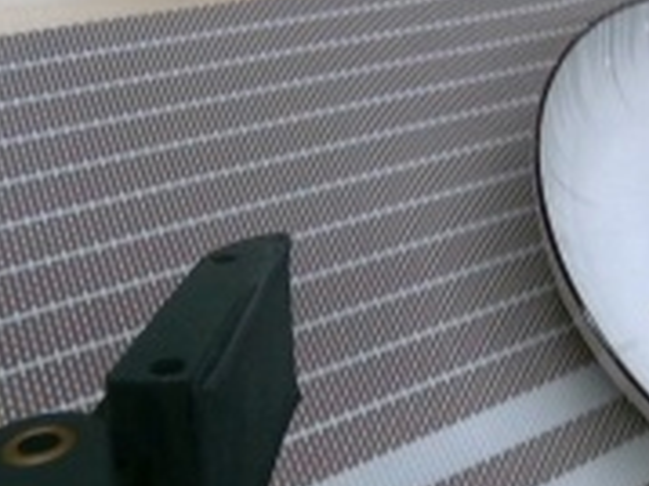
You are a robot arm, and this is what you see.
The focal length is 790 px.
Depth of the point at (639, 45) from the viewer? Reply in plain English.
Answer: Somewhere near 24.9 cm.
Less than 10 cm from the camera: is that where the point at (244, 371) is? Answer yes or no.
Answer: Yes
How far off is the point at (436, 331) from whoever took this picture? Reply in plain English.
Answer: It's about 21.2 cm away.
What's the camera depth reading for the point at (233, 81)? Reply in plain English.
Answer: That's 24.8 cm.
i need the depth for the point at (360, 270)
Reply in plain English.
Answer: Its depth is about 21.9 cm.
whats closer to the camera the point at (607, 74) or the point at (578, 386)
Reply in plain English.
Answer: The point at (578, 386) is closer to the camera.
